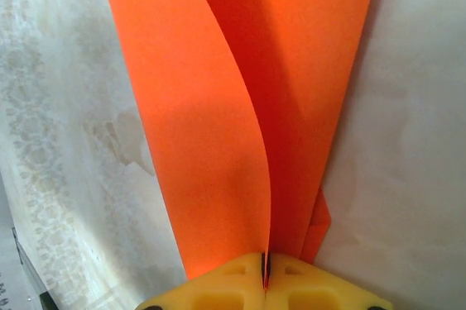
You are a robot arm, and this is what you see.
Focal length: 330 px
Query: What move in the plane perpendicular to the gripper's axis makes the tool tip face the orange sheet at column 287, row 4 head-on?
Result: 0.4cm right and 7.0cm up
Query: Find the depth of the orange sheet at column 287, row 4.
Result: 6.9cm
